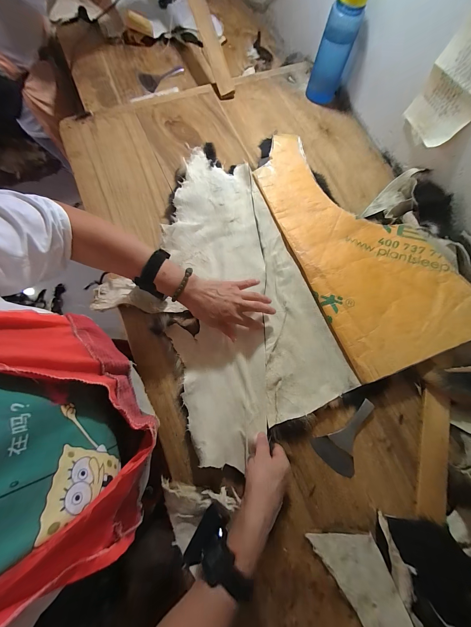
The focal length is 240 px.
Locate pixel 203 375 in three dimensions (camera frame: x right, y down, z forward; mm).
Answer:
(-62, 118, 454)

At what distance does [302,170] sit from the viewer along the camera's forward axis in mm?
609

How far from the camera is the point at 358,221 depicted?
0.572 m

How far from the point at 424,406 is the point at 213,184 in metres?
0.657

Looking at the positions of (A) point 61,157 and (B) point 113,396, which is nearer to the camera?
(B) point 113,396

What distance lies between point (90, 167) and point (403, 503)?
0.959 m

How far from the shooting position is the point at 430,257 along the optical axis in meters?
0.523

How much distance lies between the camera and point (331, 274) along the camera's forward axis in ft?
1.683

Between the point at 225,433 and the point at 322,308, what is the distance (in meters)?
0.311

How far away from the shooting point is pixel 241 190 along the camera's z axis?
58.2 centimetres

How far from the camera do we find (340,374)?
47.2 cm

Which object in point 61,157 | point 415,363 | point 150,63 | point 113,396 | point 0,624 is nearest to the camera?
point 0,624

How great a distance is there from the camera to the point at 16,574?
162 mm

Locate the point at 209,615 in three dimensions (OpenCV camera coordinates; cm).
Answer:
(-2.9, 33.8, 26.7)

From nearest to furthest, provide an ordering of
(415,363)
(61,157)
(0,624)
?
1. (0,624)
2. (415,363)
3. (61,157)

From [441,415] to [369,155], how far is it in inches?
26.10

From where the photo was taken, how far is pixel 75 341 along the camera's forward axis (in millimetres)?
275

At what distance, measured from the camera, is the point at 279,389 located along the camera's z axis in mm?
454

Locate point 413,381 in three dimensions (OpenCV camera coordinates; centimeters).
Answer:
(35.1, 13.4, 47.1)

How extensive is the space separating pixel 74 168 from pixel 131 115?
0.219 m

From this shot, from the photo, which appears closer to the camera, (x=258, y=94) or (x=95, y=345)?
(x=95, y=345)

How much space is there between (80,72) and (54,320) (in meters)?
0.956

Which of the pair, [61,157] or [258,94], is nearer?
[258,94]
